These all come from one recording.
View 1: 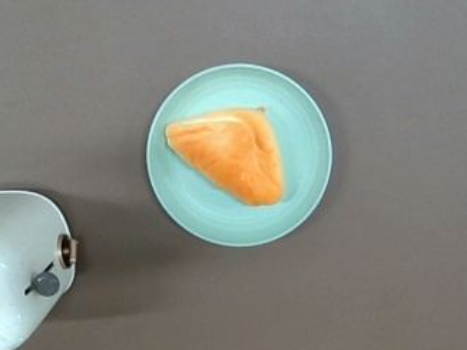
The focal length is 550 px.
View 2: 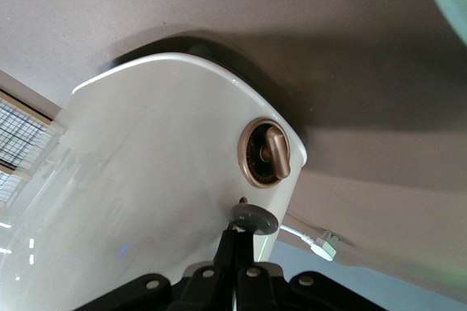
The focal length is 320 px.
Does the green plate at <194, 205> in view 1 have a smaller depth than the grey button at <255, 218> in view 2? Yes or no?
no
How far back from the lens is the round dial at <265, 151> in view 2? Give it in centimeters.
about 17.9 cm
